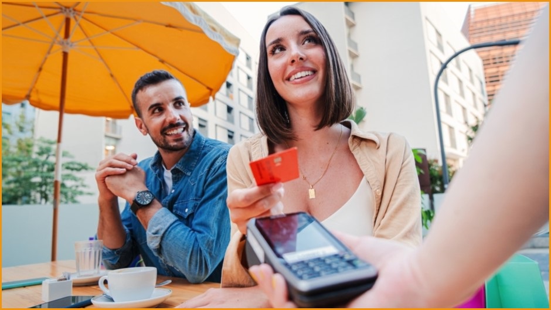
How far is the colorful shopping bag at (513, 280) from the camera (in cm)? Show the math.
Edges: (485, 294), (547, 294)
True size ≈ 16.5 cm
Apparent size = 547 - 485 = 62 px
Focal length ≈ 360 px
Depth = focal length * true size / apparent size = 360 * 16.5 / 62 = 95.8 cm
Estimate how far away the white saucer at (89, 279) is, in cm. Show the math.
Edges: (71, 278), (106, 274)
True size ≈ 12.8 cm
Apparent size = sqrt((106 - 71)^2 + (278 - 274)^2) = 35 px
Depth = focal length * true size / apparent size = 360 * 12.8 / 35 = 131.7 cm
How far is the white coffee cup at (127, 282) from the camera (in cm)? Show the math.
Edges: (98, 286), (156, 280)
True size ≈ 15.0 cm
Apparent size = sqrt((156 - 98)^2 + (286 - 280)^2) = 58 px
Depth = focal length * true size / apparent size = 360 * 15.0 / 58 = 93.1 cm
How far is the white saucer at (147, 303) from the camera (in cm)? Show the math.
Edges: (92, 304), (171, 294)
True size ≈ 20.1 cm
Apparent size = sqrt((171 - 92)^2 + (304 - 294)^2) = 80 px
Depth = focal length * true size / apparent size = 360 * 20.1 / 80 = 90.5 cm
